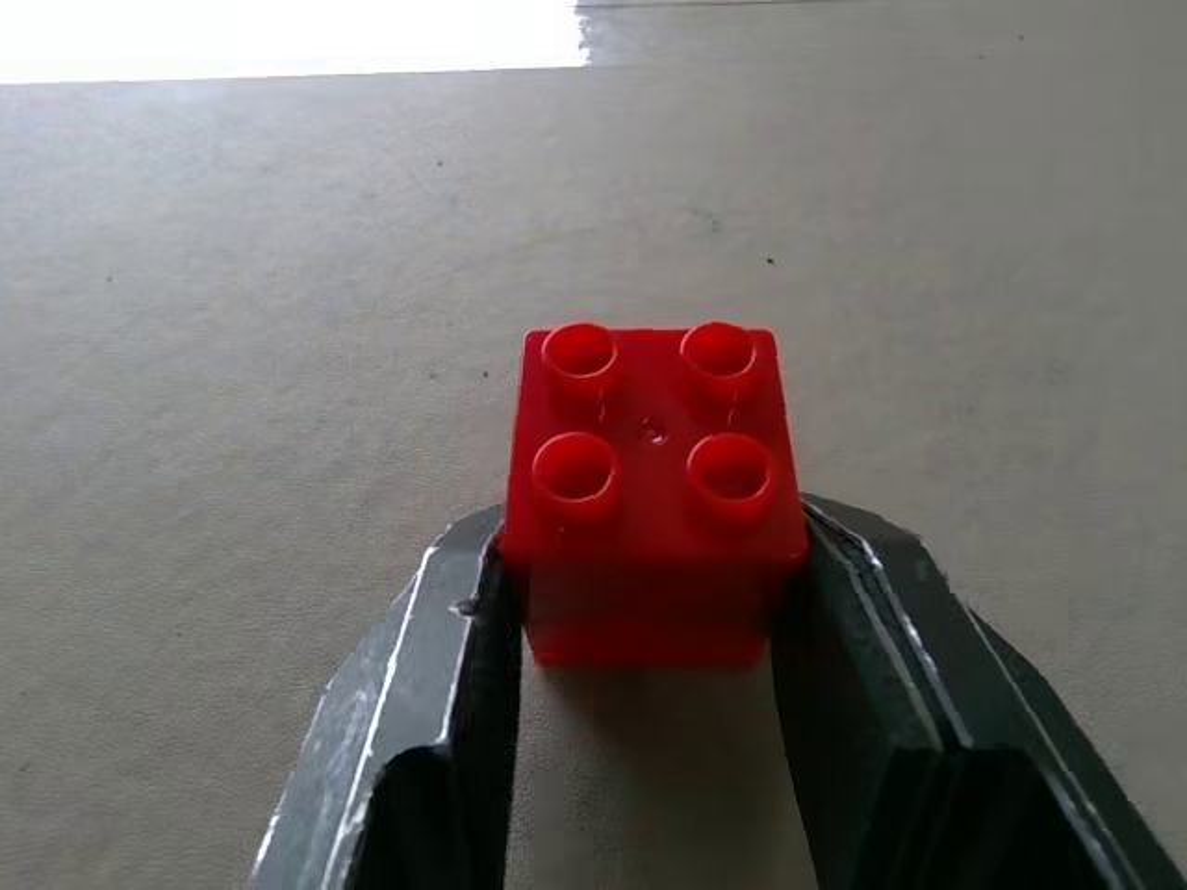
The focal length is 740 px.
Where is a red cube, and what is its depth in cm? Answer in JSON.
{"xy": [650, 490], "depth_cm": 7.8}
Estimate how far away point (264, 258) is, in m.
0.15
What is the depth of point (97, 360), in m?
0.14
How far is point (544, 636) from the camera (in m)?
0.09
